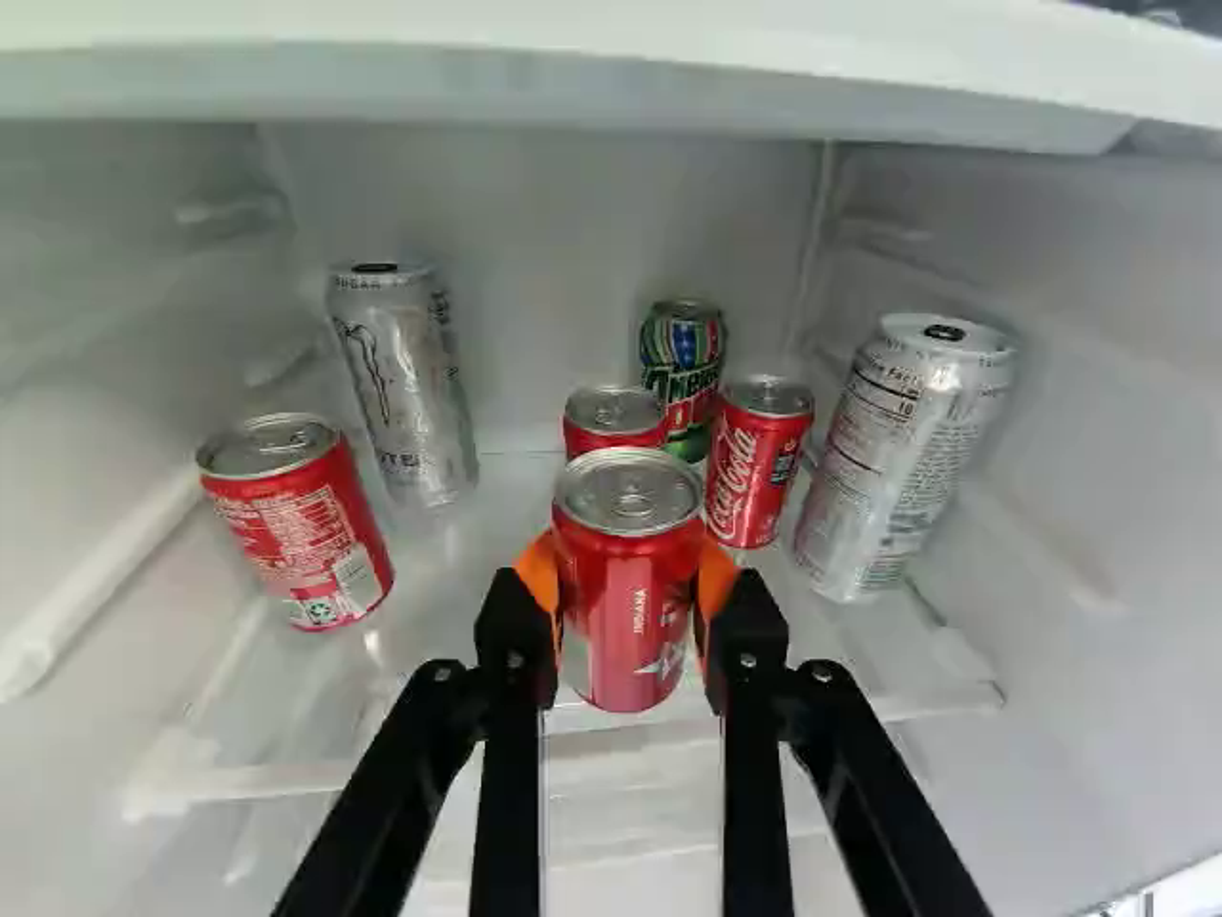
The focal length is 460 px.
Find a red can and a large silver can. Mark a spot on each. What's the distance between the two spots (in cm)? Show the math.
Red can: pixel (277, 476), depth ≈ 19.0 cm
Large silver can: pixel (388, 306), depth ≈ 24.3 cm
Gap across the image ≈ 9.3 cm
Depth gap = 24.3 - 19.0 = 5.3 cm
Distance = √(gap across the image² + depth gap²) = √(9.3² + 5.3²) = 10.7 cm
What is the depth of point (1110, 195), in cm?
16.6
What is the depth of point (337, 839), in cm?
8.6
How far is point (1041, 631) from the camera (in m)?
0.207
